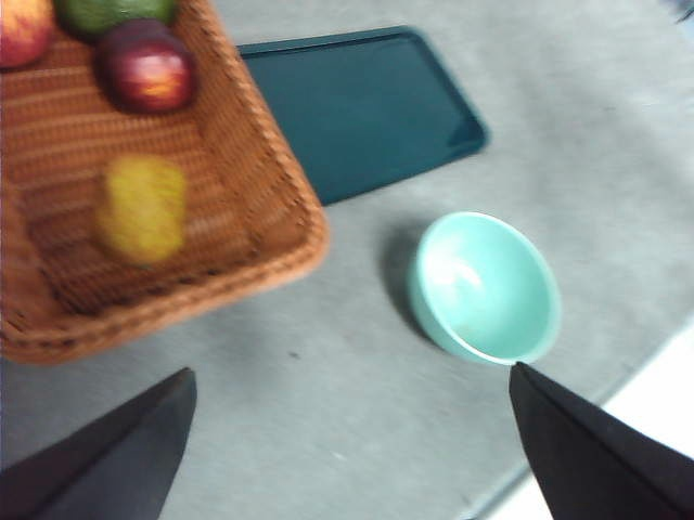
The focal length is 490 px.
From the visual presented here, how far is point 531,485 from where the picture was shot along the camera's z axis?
1.227ft

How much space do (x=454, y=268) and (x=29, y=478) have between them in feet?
1.268

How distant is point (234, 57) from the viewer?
1.159 feet

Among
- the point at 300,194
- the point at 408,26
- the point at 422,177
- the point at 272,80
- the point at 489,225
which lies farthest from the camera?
the point at 408,26

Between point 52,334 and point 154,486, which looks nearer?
point 154,486

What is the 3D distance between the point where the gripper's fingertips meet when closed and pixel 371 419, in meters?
0.240

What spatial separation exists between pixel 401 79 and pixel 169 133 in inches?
9.78

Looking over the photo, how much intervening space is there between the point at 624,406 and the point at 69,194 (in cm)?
47.2

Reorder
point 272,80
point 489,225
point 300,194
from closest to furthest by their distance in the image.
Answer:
point 300,194, point 489,225, point 272,80

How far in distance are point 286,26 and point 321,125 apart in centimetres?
11.7

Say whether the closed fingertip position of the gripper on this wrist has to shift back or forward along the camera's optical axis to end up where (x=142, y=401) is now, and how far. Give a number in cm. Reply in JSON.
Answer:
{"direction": "back", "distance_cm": 2.1}

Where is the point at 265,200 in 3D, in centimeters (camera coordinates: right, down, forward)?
(-6.3, -4.2, 34.6)

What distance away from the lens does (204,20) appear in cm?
35.7

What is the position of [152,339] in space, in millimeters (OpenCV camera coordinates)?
(-129, 50, 313)

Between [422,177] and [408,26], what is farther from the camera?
[408,26]

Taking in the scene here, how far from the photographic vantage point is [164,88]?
0.329 meters

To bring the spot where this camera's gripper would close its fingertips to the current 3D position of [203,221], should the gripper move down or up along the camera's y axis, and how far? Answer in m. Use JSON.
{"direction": "up", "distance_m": 0.058}

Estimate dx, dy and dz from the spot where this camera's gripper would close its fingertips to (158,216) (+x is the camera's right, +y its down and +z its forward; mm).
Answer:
(-115, -56, 164)

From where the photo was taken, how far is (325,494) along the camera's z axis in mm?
317

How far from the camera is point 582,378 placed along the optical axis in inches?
17.27

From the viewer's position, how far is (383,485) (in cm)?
33.3

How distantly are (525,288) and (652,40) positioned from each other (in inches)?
24.30

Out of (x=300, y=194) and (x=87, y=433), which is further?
(x=300, y=194)

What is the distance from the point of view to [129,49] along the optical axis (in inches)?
12.54

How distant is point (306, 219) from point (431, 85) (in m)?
0.276

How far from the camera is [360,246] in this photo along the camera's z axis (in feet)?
1.330

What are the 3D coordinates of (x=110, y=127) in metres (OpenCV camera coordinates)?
(-0.173, -0.095, 0.350)
